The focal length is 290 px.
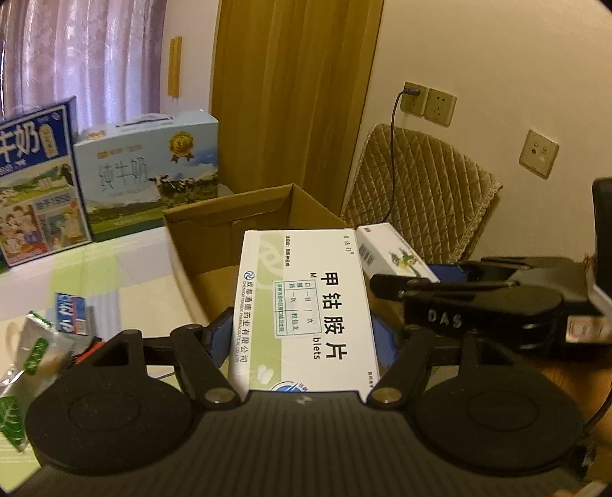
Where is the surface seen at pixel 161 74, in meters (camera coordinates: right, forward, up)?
(-0.648, 1.008, 0.770)

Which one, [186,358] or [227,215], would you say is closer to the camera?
[186,358]

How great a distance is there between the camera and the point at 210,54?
1.712ft

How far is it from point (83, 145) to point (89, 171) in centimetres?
5.0

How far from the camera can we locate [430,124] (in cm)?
68.0

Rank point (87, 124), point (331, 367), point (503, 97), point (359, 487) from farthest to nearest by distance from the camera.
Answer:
1. point (87, 124)
2. point (503, 97)
3. point (331, 367)
4. point (359, 487)

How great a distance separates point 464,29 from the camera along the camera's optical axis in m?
0.48

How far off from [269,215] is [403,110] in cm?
56.0

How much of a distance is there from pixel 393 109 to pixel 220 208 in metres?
0.64

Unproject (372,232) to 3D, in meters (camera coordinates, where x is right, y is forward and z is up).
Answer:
(0.056, 0.228, 0.010)

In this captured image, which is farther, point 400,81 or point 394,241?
point 400,81

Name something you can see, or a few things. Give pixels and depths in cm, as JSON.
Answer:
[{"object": "white-and-green tablet box", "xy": [306, 306], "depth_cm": 14.0}, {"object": "open cardboard box", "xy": [230, 229], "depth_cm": 42.1}, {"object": "blue-and-white sachet", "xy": [73, 315], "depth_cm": 28.1}]

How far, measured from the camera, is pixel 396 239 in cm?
22.7

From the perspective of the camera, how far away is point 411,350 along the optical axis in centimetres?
8.1

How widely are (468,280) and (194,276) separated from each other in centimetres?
38.4

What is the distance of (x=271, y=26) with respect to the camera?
0.53 meters

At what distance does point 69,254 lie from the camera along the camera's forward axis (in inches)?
16.22

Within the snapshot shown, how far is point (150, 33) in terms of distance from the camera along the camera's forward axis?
34.52 inches
